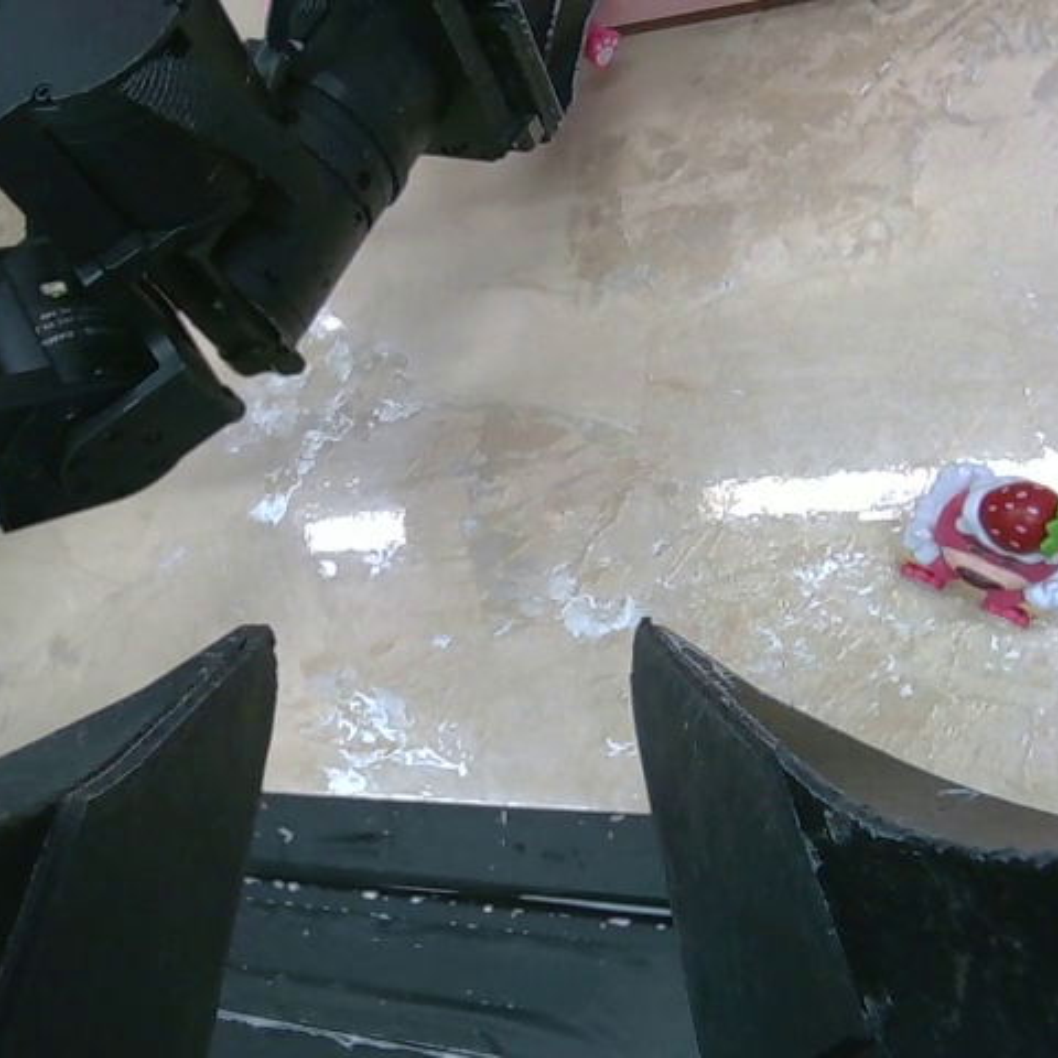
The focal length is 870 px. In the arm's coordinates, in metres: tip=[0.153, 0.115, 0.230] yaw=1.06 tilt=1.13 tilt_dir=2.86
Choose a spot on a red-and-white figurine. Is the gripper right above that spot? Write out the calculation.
Red-and-white figurine: pixel (1010, 538)
Going straight down, the gripper lands at: (698, 686)
Offset right in the image ≈ 0.104 m
Offset up in the image ≈ 0.038 m
Image right, in the arm's axes = (cos(yaw), sin(yaw)) = (cos(1.06), sin(1.06)) = (0.489, 0.872)
Image up, in the arm's axes = (-sin(yaw), cos(yaw)) = (-0.872, 0.489)
Move = offset right × image right + offset up × image up = 0.104 × (0.489, 0.872) + 0.038 × (-0.872, 0.489) = (0.018, 0.109) m
Target = tip + move = (0.153, 0.115) + (0.018, 0.109) = (0.171, 0.224) m
Length of the move = √(0.018² + 0.109²) = 0.110 m
Lined up (within 0.02 m)? 0.110 ≥ 0.02, so no
